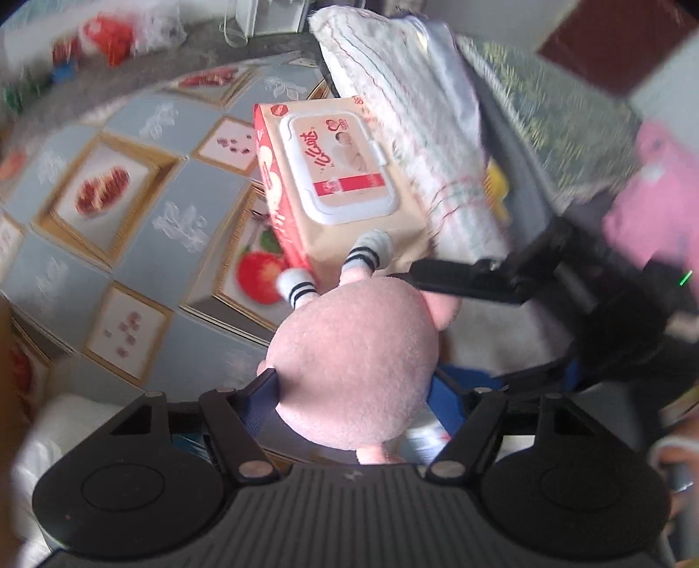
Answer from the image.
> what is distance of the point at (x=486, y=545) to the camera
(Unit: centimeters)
3.9 cm from the camera.
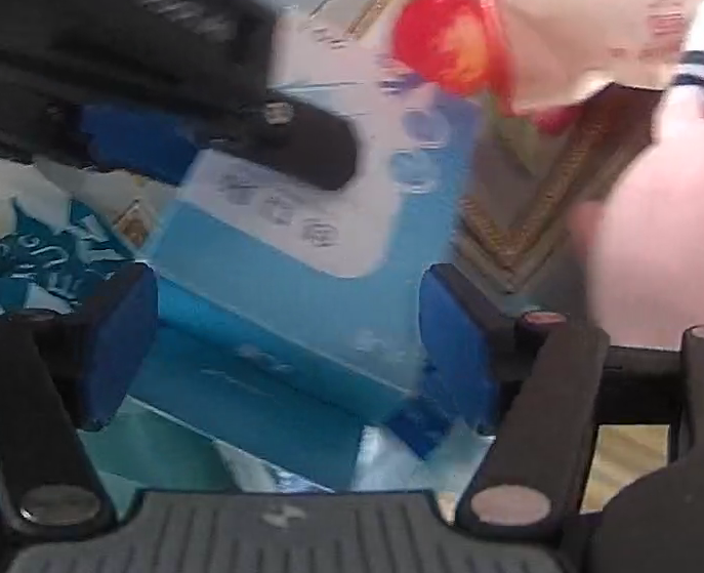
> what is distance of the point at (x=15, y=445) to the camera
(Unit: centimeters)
6.8 cm from the camera.
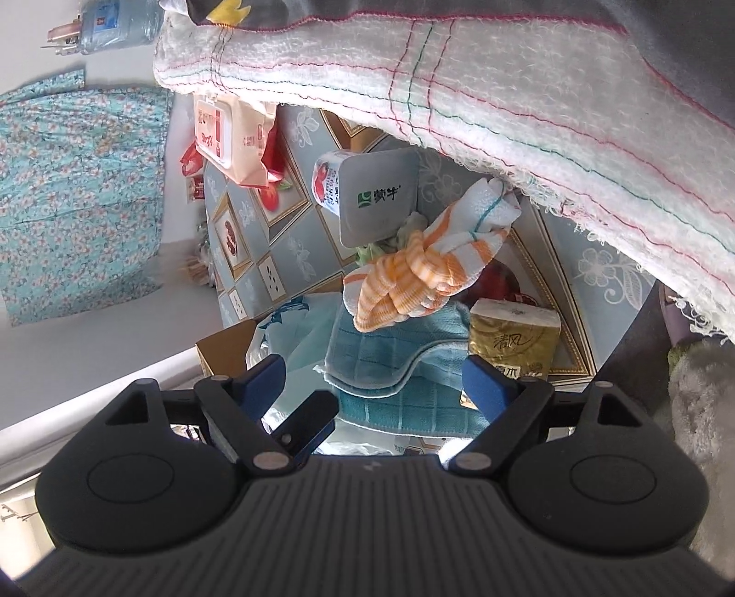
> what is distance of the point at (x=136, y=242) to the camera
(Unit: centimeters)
160.6 cm from the camera.
